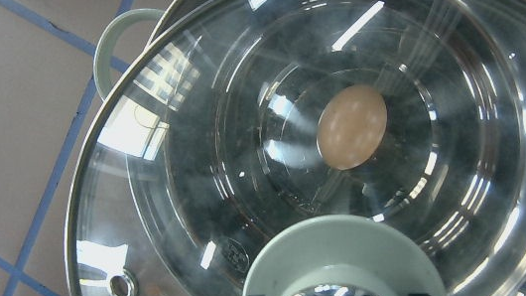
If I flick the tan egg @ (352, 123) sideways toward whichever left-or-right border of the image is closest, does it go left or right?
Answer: Right.
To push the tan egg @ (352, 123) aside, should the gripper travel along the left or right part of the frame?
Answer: Right.
